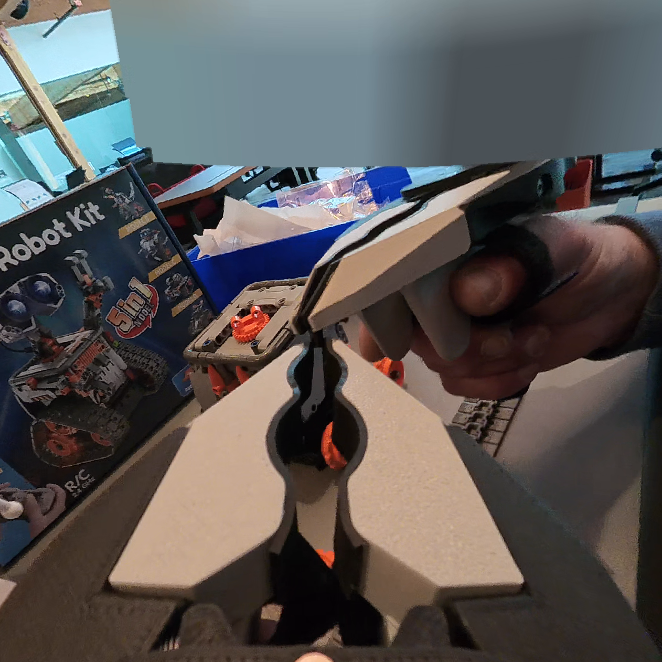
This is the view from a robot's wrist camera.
**Question:** Depth-wise, the spot at pixel <440, 399> or the spot at pixel <193, 527>: which comes first?
**Answer:** the spot at pixel <193, 527>

**Question:** camera to the spot at pixel <416, 239> distance pls
**Answer:** ~14.7 cm

**Question:** need distance the spot at pixel <193, 527> to the spot at pixel <440, 399>
**Answer:** ~29.7 cm

**Question:** Are the camera and the spot at pixel <518, 493> separated by more than 5.6 cm? Yes or no?
**Answer:** yes

**Question:** Tell me the distance between the camera and the spot at pixel <434, 619>.
**Answer:** ~5.4 cm

